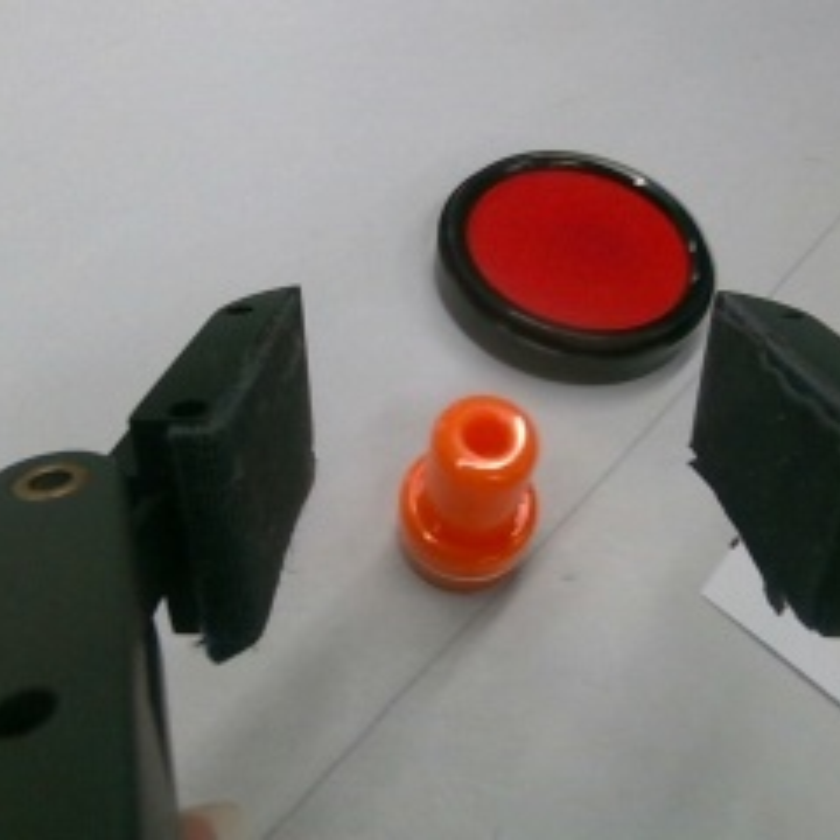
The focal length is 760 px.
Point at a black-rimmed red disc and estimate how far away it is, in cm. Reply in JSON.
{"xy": [575, 264], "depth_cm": 18.1}
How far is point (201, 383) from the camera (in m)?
0.08
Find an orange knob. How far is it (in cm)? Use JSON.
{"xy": [467, 498], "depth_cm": 12.4}
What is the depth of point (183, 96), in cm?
21.4
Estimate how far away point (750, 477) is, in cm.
9.8
